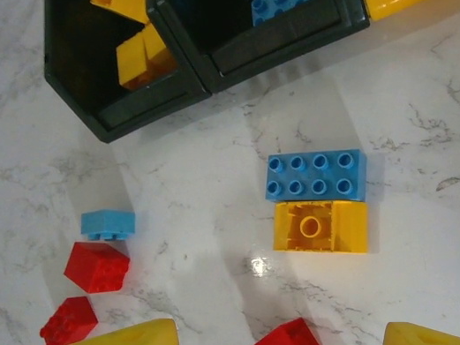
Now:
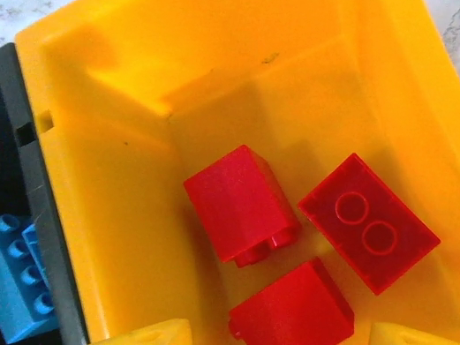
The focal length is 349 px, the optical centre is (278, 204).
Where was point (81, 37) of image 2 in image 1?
out of view
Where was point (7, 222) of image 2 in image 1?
out of view
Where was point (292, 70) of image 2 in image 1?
out of view
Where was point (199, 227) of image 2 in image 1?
out of view
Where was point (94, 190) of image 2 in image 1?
out of view
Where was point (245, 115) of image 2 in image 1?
out of view
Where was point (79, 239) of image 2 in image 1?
out of view
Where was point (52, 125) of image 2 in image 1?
out of view
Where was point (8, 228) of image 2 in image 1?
out of view
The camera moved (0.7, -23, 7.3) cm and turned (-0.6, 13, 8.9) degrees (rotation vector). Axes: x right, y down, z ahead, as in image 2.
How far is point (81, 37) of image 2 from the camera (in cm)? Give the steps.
Match in image 1: out of view, so can't triangulate
Estimated depth ≈ 11.8 cm
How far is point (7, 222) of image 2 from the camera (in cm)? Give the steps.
Match in image 1: out of view, so can't triangulate
Estimated depth ≈ 17.6 cm
